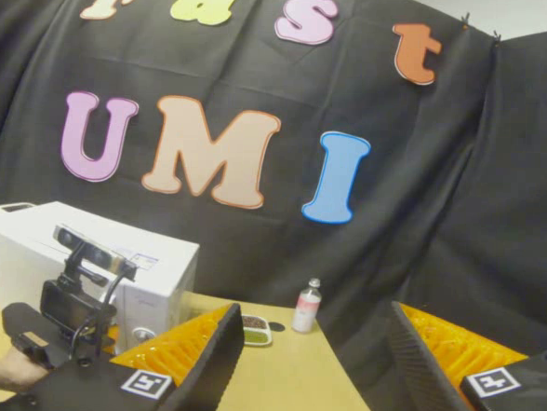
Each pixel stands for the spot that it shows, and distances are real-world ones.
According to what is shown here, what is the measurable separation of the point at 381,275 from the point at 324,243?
0.851 ft

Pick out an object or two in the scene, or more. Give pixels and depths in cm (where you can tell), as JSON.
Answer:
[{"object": "small dish", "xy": [257, 329], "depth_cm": 78.7}, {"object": "microwave", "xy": [29, 251]}]

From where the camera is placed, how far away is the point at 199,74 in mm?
814

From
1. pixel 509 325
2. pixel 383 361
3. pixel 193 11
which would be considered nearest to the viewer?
pixel 509 325

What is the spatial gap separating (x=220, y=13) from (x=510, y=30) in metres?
1.227

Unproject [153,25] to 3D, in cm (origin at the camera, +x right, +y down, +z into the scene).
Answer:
(-43.2, -65.1, 76.2)

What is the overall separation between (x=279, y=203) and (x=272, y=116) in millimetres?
298

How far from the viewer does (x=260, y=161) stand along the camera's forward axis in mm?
869

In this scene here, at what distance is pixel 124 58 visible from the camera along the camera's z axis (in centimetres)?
77.0

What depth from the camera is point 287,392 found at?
0.542 meters

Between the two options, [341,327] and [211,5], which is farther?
[341,327]

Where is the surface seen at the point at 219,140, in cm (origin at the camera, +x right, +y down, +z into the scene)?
(-16.4, -21.3, 85.2)

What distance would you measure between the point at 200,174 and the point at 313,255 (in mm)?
453

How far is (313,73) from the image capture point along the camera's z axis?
832 mm

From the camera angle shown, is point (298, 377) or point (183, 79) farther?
point (183, 79)

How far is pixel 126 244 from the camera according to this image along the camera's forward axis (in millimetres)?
593

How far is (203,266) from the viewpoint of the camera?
91.2 centimetres

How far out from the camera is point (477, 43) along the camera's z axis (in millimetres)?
769
